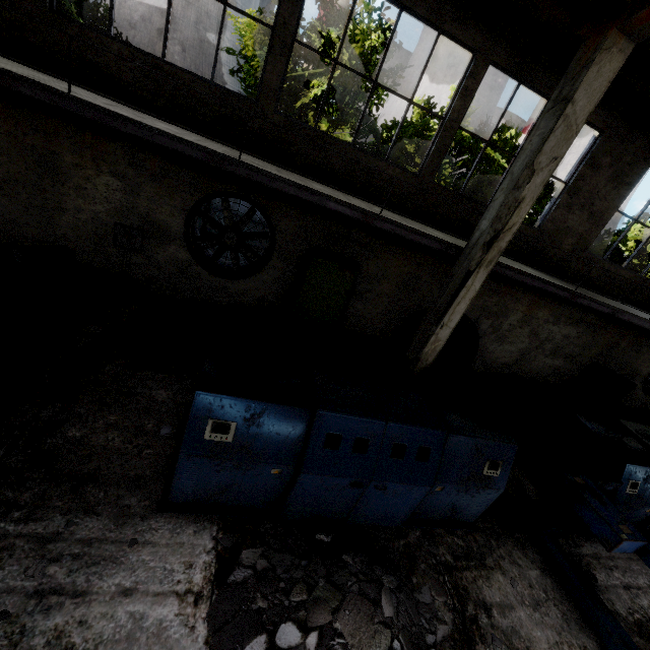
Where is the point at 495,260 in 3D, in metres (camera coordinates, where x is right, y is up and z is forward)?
(3.22, 1.22, 6.16)

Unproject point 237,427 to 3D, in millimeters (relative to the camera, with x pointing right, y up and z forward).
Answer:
(-1088, -1264, 4023)

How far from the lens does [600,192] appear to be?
29.6 feet

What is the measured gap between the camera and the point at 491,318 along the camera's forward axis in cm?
1065

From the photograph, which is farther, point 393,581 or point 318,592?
point 393,581

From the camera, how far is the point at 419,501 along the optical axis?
5012 mm

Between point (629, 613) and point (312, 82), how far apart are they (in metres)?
15.7

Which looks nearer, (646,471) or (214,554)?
(214,554)

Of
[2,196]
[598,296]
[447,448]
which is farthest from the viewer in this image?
[598,296]

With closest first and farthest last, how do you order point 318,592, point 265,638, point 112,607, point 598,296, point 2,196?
point 112,607, point 265,638, point 318,592, point 2,196, point 598,296

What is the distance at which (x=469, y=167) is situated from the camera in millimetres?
18594

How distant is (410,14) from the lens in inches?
257

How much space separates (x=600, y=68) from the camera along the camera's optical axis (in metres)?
4.79

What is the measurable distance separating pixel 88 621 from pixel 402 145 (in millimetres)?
18387

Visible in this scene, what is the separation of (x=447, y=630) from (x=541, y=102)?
104000 millimetres

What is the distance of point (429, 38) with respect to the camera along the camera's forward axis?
219ft

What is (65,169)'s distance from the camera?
6.92m

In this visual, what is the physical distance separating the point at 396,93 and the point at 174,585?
9.36 meters

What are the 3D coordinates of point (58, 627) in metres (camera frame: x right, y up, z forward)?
(-2.52, -2.86, 3.07)

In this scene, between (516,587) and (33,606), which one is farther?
(516,587)

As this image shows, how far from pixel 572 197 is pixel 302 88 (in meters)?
9.71

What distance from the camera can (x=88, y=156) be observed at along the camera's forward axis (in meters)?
6.87

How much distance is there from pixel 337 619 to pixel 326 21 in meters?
17.0
